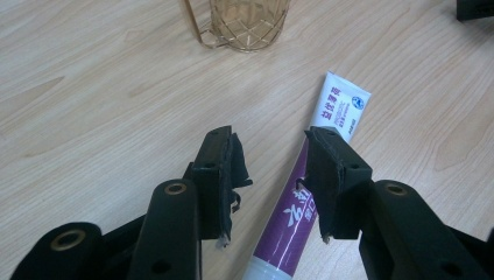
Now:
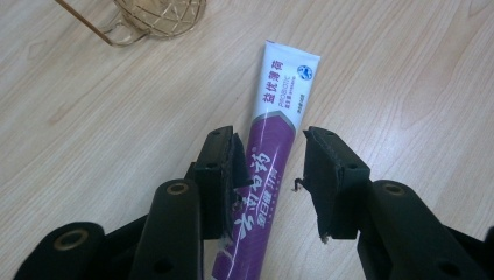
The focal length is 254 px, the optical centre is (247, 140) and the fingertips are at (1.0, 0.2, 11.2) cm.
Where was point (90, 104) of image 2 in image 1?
[167, 87]
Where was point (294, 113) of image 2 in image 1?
[345, 132]
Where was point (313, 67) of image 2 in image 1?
[365, 100]
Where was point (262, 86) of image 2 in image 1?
[322, 105]
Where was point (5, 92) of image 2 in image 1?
[99, 62]
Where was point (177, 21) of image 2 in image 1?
[258, 38]
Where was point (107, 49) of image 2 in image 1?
[192, 48]
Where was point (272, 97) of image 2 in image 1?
[329, 115]
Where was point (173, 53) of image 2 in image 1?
[245, 63]
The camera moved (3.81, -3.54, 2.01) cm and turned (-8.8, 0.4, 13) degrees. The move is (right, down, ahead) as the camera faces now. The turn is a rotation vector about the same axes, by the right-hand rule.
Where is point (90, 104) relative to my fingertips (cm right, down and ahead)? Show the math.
Same point in image 1: (167, 87)
Lens distortion: small
With the camera's turn undone = (167, 87) rotated by (8.8, -0.4, -13) degrees = (147, 66)
Disparity in x = 147 - 90 = 57 px
Pixels from centre = 147 - 247 = -100 px
Depth = (focal length × move right - pixels from centre × move ahead) / disparity = (254 × 3.81 - (-100) × 2.01) / 57 = (967.74 - (-201)) / 57 = 1168.74 / 57 = 20.5 cm
Right of the camera = (x - centre x) × depth / focal length = (90 - 247) × 20.5 / 254 = -12.7 cm
Down from the camera = (y - centre y) × depth / focal length = (104 - 140) × 20.5 / 254 = -2.9 cm
Offset = (right, down, depth) - fingertips = (-12.7, -2.9, 20.5) - (1.0, 0.2, 11.2) = (-13.7, -3.1, 9.3) cm
If I closed now, would that point be between the fingertips? no
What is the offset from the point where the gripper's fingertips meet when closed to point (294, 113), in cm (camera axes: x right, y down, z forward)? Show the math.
Same point in image 1: (345, 132)
Lens distortion: small
With the camera's turn undone = (345, 132) rotated by (8.8, -0.4, -13) degrees = (336, 71)
Disparity in x = 336 - 294 = 42 px
Pixels from centre = 336 - 247 = 89 px
Depth = (focal length × move right - pixels from centre × move ahead) / disparity = (254 × 3.81 - 89 × 2.01) / 42 = (967.74 - 178.89) / 42 = 788.85 / 42 = 18.8 cm
Right of the camera = (x - centre x) × depth / focal length = (294 - 247) × 18.8 / 254 = 3.5 cm
Down from the camera = (y - centre y) × depth / focal length = (113 - 140) × 18.8 / 254 = -2.0 cm
Offset = (right, down, depth) - fingertips = (3.5, -2.0, 18.8) - (1.0, 0.2, 11.2) = (2.5, -2.2, 7.6) cm
If I closed now, would that point be between the fingertips? no
